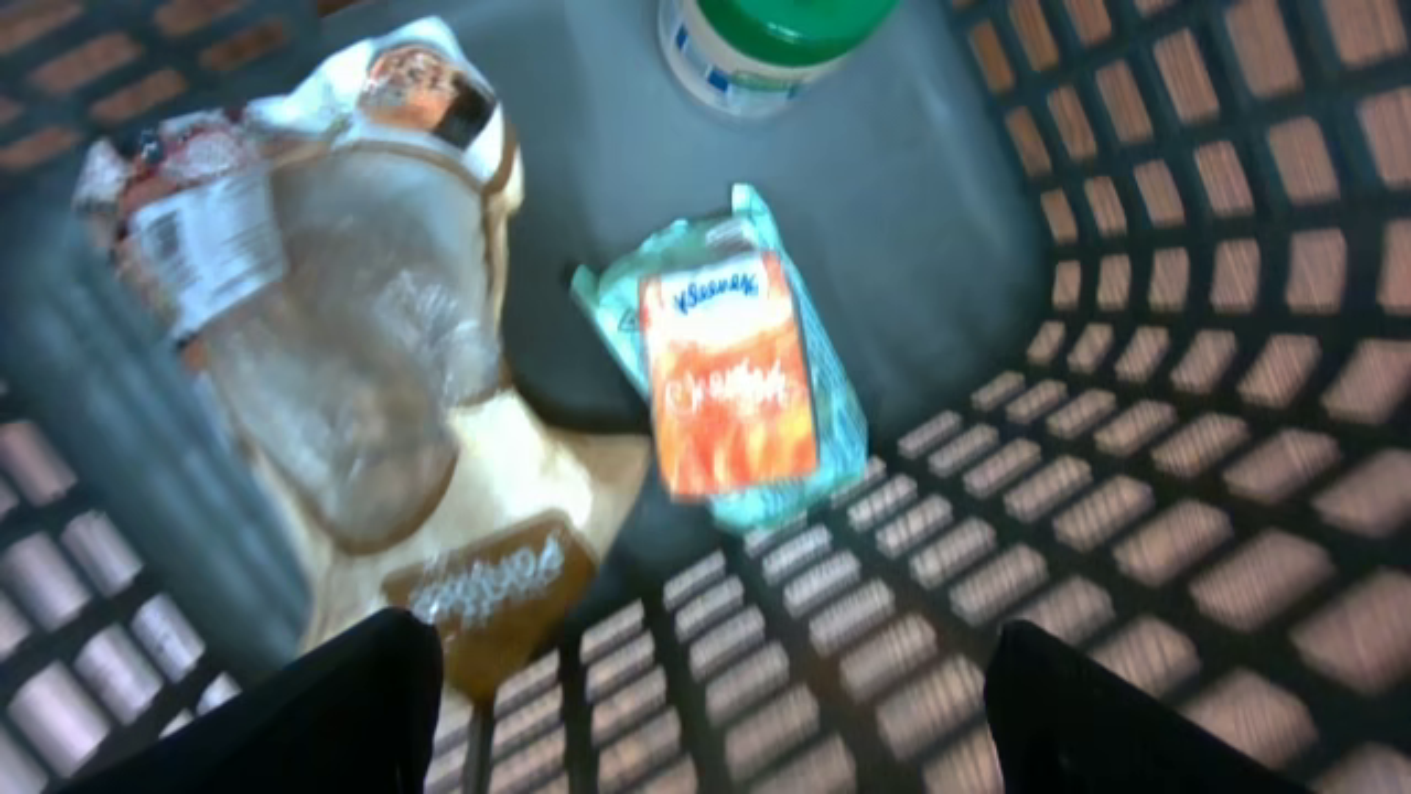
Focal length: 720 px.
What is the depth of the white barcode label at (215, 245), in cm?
21.8
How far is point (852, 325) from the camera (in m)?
0.301
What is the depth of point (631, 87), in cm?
27.5
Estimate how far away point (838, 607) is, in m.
0.210
